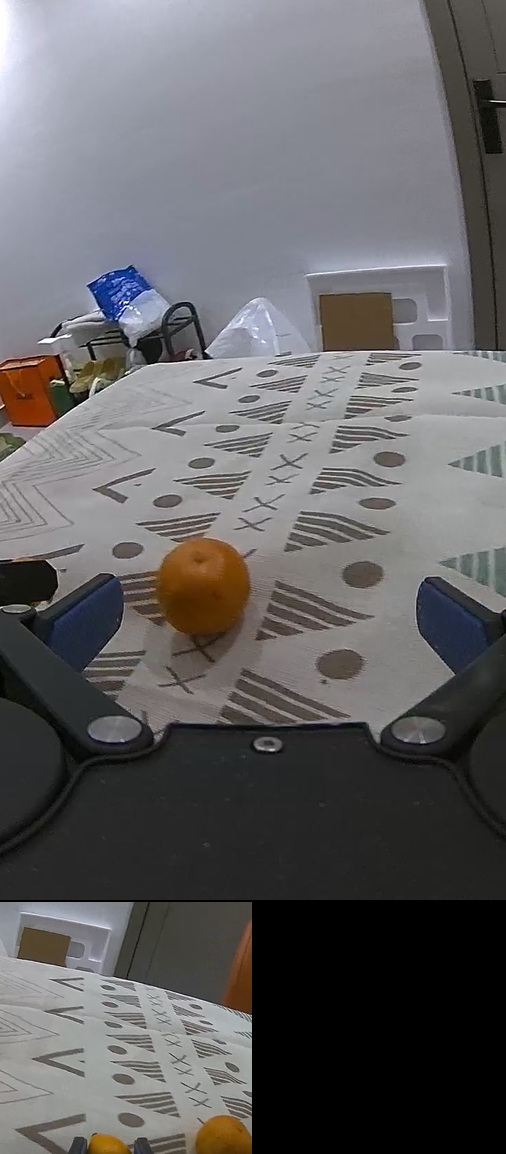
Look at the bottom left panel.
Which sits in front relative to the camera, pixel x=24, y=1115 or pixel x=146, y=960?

Pixel x=24, y=1115

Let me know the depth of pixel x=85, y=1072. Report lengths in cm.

Roughly 25.5 centimetres

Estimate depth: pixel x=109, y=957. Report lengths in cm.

Roughly 165.5 centimetres

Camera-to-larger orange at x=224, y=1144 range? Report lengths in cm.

Roughly 18.6 centimetres

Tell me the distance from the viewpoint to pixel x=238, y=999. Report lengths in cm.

Roughly 65.1 centimetres

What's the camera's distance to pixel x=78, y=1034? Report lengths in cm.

Roughly 30.5 centimetres

